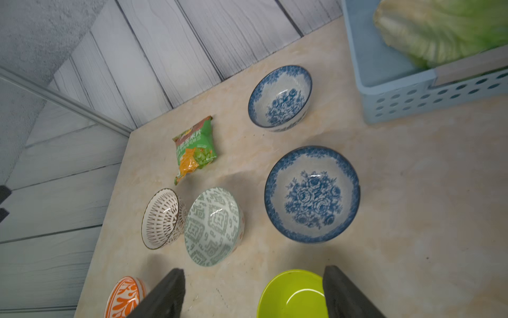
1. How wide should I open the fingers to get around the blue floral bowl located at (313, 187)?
~11.8 cm.
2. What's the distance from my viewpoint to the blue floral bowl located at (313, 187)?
~27.0 cm.
